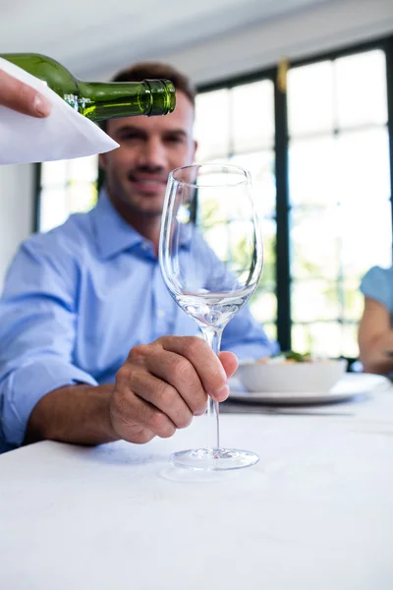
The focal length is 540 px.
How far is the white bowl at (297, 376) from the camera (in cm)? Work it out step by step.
Opposite edges: (236, 374), (343, 374)
Actual span ≈ 14.6 cm
Apparent span = 343 - 236 = 107 px
Depth = focal length * actual span / apparent span = 540 * 14.6 / 107 = 73.7 cm
